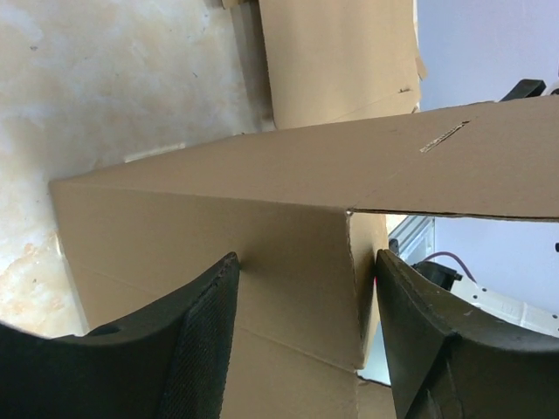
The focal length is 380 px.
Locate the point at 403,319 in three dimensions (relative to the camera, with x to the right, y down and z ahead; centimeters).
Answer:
(3.4, 3.0, 9.9)

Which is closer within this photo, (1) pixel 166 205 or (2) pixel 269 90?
(1) pixel 166 205

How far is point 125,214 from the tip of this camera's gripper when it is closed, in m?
0.11

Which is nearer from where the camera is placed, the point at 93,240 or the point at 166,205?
the point at 166,205

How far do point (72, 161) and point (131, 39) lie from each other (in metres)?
0.11

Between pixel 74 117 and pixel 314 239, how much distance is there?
251 millimetres

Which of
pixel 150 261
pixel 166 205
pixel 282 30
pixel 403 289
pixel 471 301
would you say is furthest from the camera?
pixel 471 301

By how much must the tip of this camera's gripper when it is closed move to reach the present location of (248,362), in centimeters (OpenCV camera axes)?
(-2.5, 4.5, 1.1)

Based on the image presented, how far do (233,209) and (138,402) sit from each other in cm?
8.7

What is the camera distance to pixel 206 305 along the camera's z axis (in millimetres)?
99

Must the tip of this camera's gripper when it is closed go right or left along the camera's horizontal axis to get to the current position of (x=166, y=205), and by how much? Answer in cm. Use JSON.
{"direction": "left", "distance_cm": 6.3}

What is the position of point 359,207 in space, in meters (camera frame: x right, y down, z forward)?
(0.024, -0.001, 0.110)

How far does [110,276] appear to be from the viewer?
0.23 m

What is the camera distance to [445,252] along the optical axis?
90.9 cm

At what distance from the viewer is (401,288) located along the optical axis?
0.10 meters

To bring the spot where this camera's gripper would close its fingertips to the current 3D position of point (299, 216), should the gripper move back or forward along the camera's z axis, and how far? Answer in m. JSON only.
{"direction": "back", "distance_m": 0.026}

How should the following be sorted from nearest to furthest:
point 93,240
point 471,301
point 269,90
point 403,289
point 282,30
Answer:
point 403,289 < point 93,240 < point 282,30 < point 269,90 < point 471,301

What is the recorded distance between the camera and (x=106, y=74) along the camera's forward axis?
306 millimetres

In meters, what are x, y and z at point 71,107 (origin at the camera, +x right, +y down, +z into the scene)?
(-0.154, -0.076, 0.292)

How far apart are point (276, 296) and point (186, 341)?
0.195ft

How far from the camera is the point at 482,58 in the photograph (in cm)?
68.5

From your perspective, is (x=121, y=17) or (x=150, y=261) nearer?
(x=150, y=261)

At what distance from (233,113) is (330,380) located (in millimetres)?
323

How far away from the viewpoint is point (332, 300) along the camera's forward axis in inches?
4.89

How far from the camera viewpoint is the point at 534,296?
2.638ft

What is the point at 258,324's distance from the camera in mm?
149

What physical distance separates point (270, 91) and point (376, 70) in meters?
0.21
